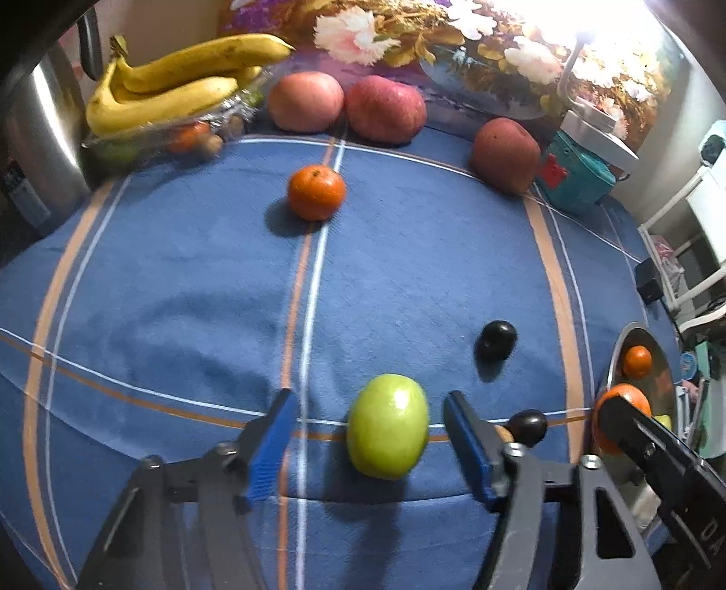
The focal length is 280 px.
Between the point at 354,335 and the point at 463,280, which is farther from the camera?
the point at 463,280

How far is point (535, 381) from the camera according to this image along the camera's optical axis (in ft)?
0.56

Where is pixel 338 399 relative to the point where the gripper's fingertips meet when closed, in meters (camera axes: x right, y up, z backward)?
(-0.015, -0.007, -0.012)

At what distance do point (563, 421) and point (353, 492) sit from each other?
0.16 m

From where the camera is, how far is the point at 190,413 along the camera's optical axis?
0.400 feet

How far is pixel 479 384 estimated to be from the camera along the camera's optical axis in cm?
16.2

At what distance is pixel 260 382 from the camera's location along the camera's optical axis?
0.449 feet

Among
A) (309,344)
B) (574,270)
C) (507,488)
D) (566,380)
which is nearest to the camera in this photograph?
(507,488)

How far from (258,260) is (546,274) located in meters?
0.23

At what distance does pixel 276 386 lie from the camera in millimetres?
138

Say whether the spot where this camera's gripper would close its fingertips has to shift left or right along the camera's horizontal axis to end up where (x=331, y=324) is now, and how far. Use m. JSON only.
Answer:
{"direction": "left", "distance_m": 0.020}

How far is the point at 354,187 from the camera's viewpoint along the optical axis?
0.20m

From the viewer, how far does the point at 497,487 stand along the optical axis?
0.06m

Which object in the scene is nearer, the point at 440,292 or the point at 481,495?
the point at 481,495

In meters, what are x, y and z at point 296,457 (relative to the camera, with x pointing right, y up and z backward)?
(-0.036, -0.071, -0.127)

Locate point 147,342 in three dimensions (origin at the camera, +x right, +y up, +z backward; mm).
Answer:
(-132, -14, -128)

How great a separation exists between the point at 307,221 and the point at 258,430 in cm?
14.2

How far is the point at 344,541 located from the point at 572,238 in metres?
0.35

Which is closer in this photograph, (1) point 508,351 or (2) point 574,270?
(1) point 508,351

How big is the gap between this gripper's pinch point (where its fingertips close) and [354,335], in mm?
38

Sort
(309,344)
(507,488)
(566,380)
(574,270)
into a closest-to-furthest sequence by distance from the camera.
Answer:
(507,488)
(309,344)
(566,380)
(574,270)

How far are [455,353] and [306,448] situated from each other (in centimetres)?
10.3

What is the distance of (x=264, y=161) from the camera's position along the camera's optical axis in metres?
0.19

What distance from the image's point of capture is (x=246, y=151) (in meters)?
0.20

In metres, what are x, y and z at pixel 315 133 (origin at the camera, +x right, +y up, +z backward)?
(-0.049, 0.175, -0.217)

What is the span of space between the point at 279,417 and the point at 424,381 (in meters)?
0.09

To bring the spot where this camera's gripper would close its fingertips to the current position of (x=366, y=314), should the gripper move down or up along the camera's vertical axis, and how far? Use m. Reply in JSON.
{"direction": "up", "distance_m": 0.038}
